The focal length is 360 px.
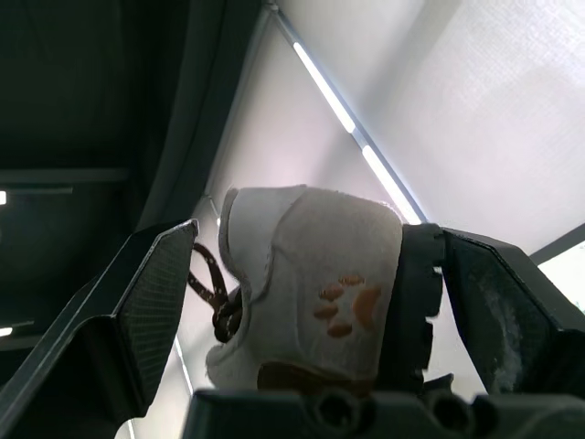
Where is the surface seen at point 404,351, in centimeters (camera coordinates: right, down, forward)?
(2.4, 2.9, 7.9)

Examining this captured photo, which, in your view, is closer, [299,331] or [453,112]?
[299,331]

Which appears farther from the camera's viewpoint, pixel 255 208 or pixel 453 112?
pixel 453 112

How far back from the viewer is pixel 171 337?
0.086 meters

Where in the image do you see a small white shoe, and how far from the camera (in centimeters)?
(319, 293), 8.5 centimeters

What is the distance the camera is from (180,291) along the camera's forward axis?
92mm

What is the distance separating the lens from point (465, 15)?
82.8 centimetres

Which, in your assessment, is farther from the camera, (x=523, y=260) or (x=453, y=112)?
(x=453, y=112)

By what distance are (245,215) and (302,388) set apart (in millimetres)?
47

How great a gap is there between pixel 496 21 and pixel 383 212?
0.912 metres

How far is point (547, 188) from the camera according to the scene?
77.4 centimetres

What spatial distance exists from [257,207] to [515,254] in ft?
0.210

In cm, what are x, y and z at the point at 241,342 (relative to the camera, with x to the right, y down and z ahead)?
(-1.4, 3.2, 9.4)

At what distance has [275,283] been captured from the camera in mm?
87

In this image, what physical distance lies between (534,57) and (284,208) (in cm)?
88.2

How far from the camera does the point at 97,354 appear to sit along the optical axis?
63 millimetres

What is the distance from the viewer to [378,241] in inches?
3.61

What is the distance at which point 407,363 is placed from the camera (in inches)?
3.09
